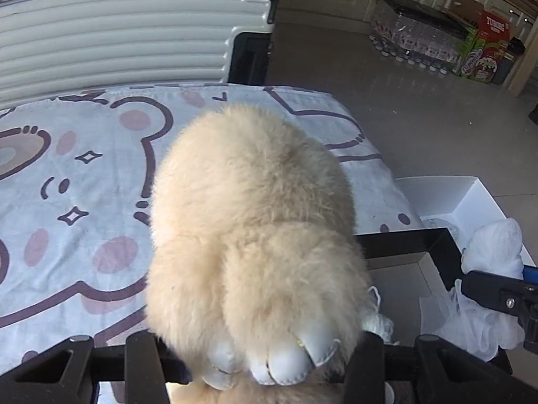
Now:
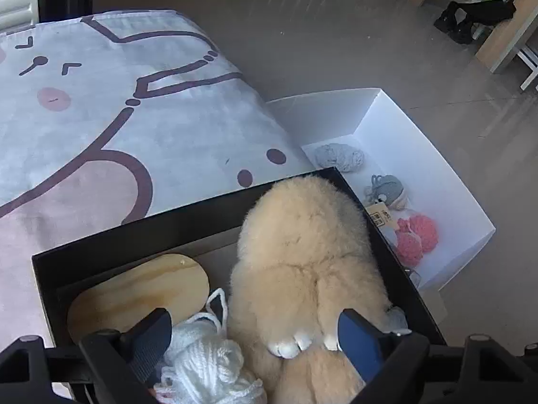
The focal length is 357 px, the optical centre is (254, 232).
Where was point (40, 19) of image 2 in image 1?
[229, 79]
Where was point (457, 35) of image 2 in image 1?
out of view
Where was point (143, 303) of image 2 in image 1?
hidden
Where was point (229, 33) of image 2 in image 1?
[358, 113]
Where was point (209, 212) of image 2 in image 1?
[375, 242]
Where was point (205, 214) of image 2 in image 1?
[372, 243]
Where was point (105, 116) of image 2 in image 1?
hidden
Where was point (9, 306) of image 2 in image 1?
hidden
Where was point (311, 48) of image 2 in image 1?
[423, 134]
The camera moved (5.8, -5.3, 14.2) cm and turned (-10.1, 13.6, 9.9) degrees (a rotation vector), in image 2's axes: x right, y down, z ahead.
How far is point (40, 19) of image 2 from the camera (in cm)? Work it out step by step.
Same point in image 1: (229, 79)
Lens distortion: too large to triangulate
Depth by eye ≈ 34.1 cm
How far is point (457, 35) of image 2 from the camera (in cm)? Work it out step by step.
Same point in image 1: out of view, so can't triangulate
Depth by eye ≈ 127.7 cm
